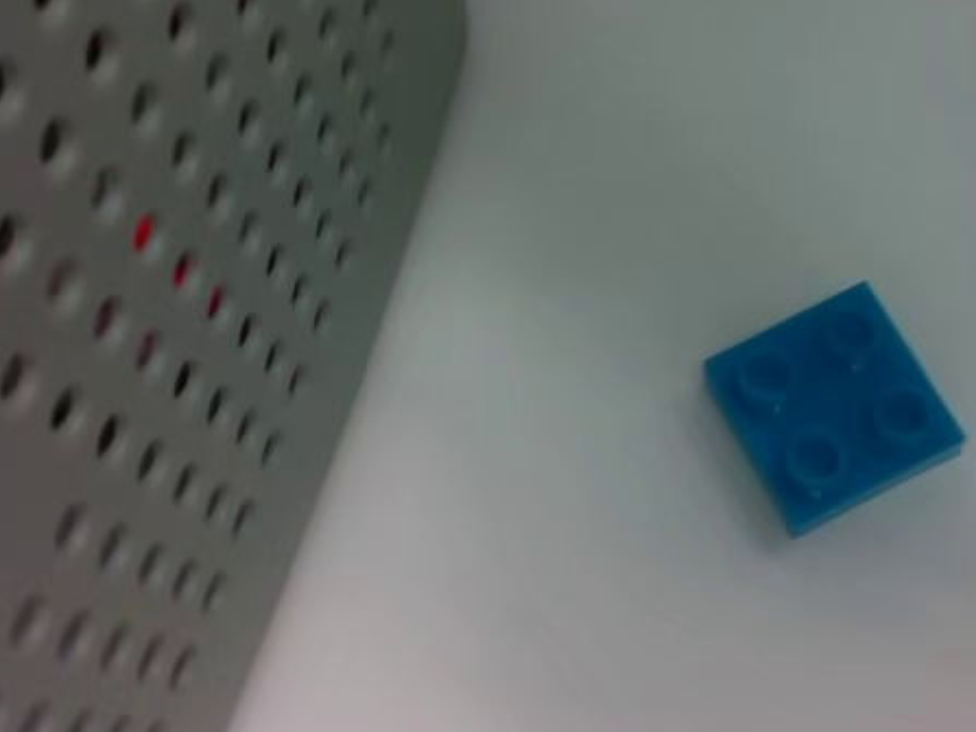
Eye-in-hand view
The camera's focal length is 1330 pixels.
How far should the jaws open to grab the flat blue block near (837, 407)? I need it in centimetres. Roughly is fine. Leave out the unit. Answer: 3
